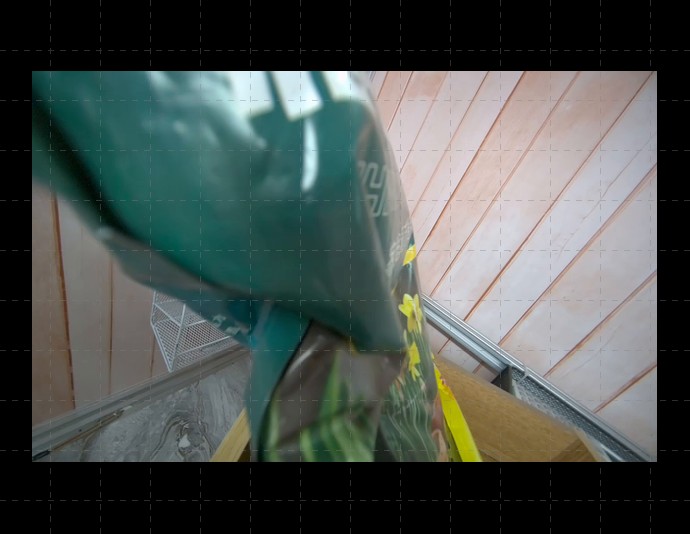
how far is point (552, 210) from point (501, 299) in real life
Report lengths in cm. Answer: 15.8 cm.
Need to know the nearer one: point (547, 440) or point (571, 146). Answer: Point (547, 440).
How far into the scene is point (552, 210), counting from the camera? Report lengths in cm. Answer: 35.8 cm.
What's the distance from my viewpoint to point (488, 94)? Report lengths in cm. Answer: 39.3 cm.
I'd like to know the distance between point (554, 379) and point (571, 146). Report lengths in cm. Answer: 35.3 cm.
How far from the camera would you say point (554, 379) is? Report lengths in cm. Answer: 36.6 cm.
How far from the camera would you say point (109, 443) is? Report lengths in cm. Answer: 36.6 cm.
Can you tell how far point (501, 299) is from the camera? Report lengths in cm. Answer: 40.8 cm.
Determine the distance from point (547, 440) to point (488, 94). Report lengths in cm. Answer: 48.8 cm.
